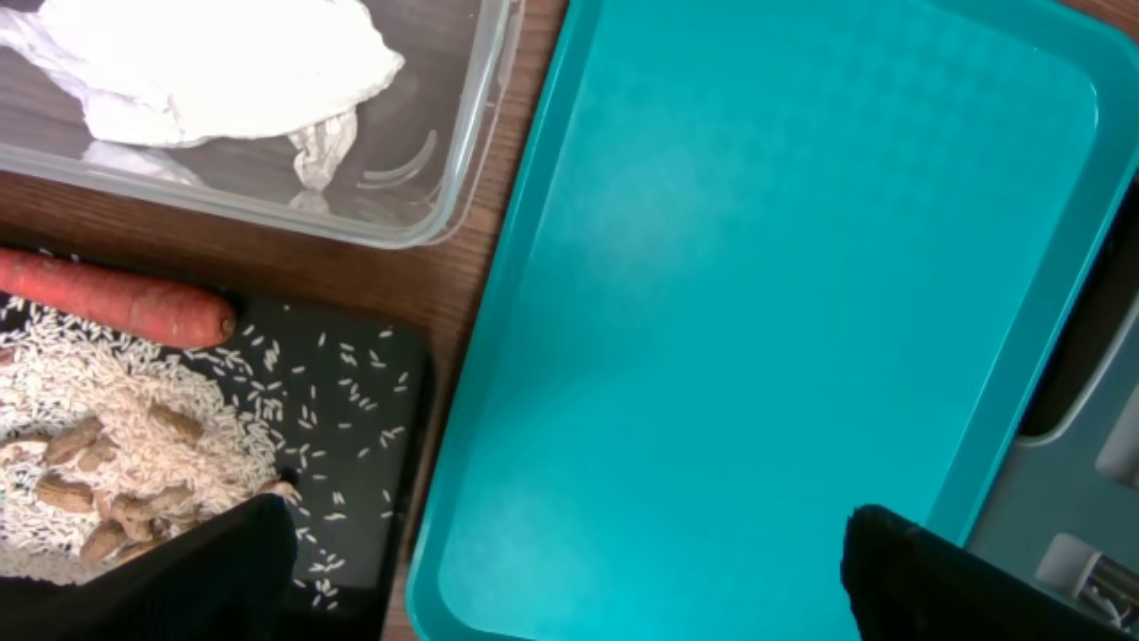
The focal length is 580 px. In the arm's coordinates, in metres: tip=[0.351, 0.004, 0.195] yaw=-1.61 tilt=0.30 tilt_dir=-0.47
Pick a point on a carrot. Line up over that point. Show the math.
Carrot: at (168, 312)
Going straight down, the gripper lands at: (518, 318)
Offset right in the image ≈ -0.150 m
Offset up in the image ≈ 0.009 m
Image right, in the arm's axes = (cos(yaw), sin(yaw)) = (cos(-1.61), sin(-1.61)) = (-0.039, -0.999)
Image up, in the arm's axes = (-sin(yaw), cos(yaw)) = (0.999, -0.039)
Move = offset right × image right + offset up × image up = -0.150 × (-0.039, -0.999) + 0.009 × (0.999, -0.039) = (0.015, 0.149) m
New position = tip + move = (0.351, 0.004) + (0.015, 0.149) = (0.366, 0.153) m
Distance to move = √(0.015² + 0.149²) = 0.150 m
Lined up already (within 0.02 m)? 0.150 ≥ 0.02, so no
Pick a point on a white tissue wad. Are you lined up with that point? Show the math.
White tissue wad: at (187, 72)
Going straight down, the gripper lands at: (518, 318)
Offset right in the image ≈ -0.127 m
Offset up in the image ≈ 0.103 m
Image right, in the arm's axes = (cos(yaw), sin(yaw)) = (cos(-1.61), sin(-1.61)) = (-0.039, -0.999)
Image up, in the arm's axes = (-sin(yaw), cos(yaw)) = (0.999, -0.039)
Move = offset right × image right + offset up × image up = -0.127 × (-0.039, -0.999) + 0.103 × (0.999, -0.039) = (0.108, 0.123) m
New position = tip + move = (0.351, 0.004) + (0.108, 0.123) = (0.459, 0.127) m
Distance to move = √(0.108² + 0.123²) = 0.164 m
Lined up (within 0.02 m)? 0.164 ≥ 0.02, so no
